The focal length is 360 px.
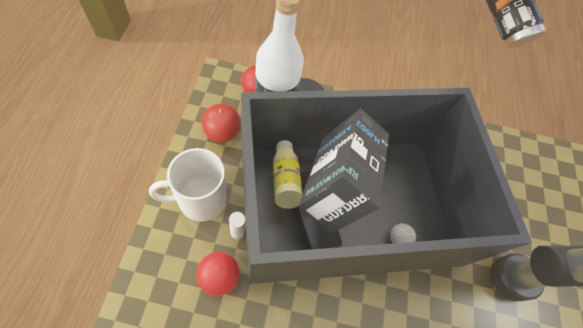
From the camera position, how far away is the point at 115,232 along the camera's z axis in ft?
4.283

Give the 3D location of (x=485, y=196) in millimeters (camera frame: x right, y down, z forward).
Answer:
(299, 49, 569)

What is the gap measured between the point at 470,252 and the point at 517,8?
1.392 feet

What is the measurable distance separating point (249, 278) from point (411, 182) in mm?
367

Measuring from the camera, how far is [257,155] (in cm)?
69.6

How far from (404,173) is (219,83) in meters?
0.425

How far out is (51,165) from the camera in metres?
1.386

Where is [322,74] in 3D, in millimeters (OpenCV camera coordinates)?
(148, -435, 1748)

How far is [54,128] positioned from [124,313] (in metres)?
1.218

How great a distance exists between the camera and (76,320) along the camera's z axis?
116.8 centimetres

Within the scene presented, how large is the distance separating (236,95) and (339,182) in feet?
1.254

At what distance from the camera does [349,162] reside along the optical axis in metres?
0.482

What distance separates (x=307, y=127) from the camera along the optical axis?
0.645m

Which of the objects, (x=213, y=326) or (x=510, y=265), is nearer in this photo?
(x=213, y=326)

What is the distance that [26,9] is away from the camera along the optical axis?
171.4 cm

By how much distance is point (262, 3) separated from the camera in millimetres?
1917

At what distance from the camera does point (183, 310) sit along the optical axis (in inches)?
22.23

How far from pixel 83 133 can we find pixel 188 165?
43.66 inches

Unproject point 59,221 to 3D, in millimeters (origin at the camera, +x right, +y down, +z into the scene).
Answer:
(-851, 211, 1298)
